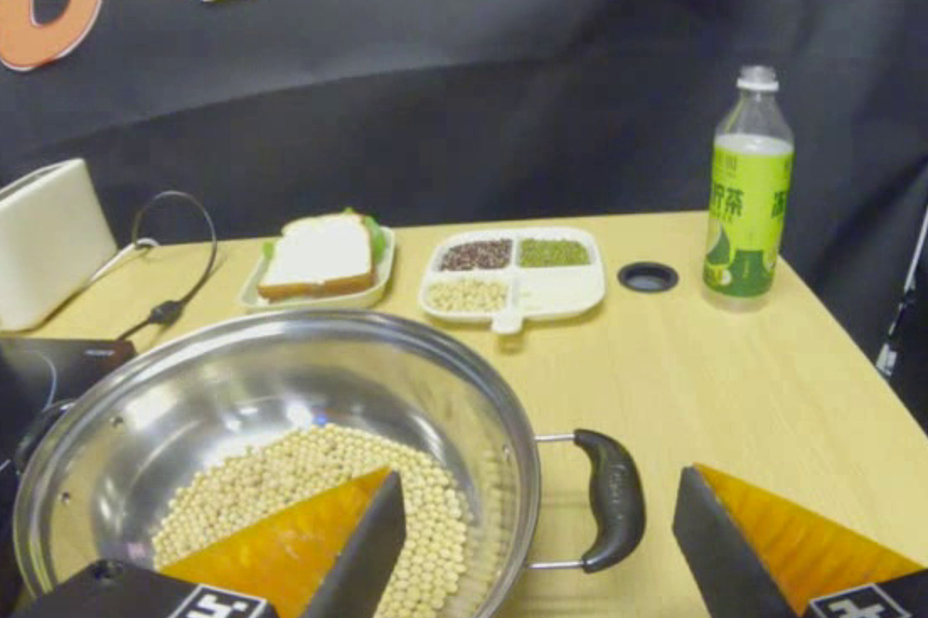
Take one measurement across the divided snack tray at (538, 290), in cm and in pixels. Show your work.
Real size ~ 16.2 cm
Edges: (421, 285), (604, 274)
Size in pixels = sqrt((604 - 421)**2 + (285 - 274)**2) = 183 px
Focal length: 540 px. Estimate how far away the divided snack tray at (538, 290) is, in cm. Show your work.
Depth = focal length * real size / size in pixels = 540 * 16.2 / 183 = 47.8 cm
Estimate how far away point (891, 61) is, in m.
0.603
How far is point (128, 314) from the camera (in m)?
0.468
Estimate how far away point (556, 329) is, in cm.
42.4
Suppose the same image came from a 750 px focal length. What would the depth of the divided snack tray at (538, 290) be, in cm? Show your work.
Depth = focal length * real size / size in pixels = 750 * 16.2 / 183 = 66.4 cm
